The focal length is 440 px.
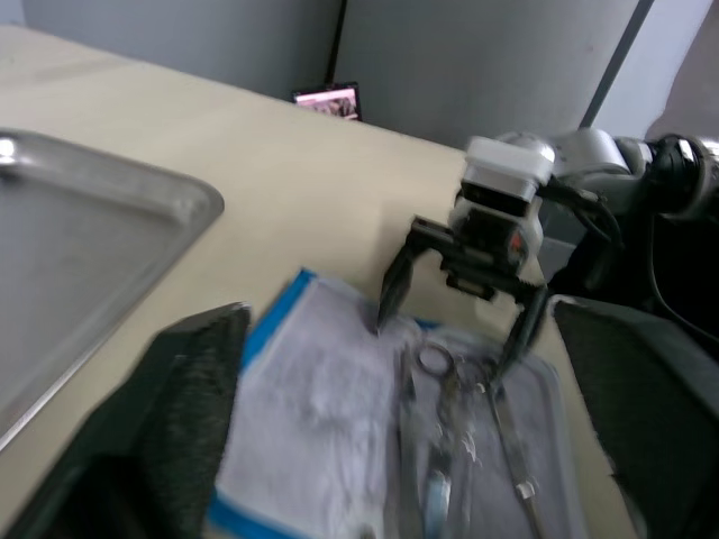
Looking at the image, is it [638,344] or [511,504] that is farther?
[511,504]

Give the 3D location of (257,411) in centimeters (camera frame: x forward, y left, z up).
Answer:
(20.8, 4.8, -6.6)

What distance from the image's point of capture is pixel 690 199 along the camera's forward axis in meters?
0.317

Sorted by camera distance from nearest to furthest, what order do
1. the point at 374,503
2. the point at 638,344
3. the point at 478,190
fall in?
the point at 638,344 → the point at 374,503 → the point at 478,190

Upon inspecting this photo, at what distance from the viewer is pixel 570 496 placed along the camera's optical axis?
20.4cm

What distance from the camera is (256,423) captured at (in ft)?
0.662

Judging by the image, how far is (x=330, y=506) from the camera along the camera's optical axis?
17.8 cm

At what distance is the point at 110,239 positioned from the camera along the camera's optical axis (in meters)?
0.303

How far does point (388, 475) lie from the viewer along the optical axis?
0.635 feet

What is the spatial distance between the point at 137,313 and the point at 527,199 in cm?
22.7

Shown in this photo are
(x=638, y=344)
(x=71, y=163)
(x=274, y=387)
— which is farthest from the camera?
(x=71, y=163)

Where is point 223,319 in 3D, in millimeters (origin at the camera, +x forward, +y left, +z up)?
(86, 26, -10)

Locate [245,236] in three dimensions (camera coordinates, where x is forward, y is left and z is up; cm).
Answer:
(33.6, 8.6, 2.5)

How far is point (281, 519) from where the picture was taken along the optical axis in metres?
0.170

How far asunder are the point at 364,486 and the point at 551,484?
0.291 ft

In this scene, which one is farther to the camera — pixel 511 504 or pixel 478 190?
pixel 478 190

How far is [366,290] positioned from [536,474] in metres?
0.153

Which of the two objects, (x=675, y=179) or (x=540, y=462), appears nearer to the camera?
(x=540, y=462)

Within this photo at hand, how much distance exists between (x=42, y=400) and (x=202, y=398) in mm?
165

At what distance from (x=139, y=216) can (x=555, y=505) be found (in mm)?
323

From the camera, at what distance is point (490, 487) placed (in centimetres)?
19.7

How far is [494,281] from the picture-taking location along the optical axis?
11.30 inches

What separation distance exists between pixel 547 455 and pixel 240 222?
26.3 centimetres
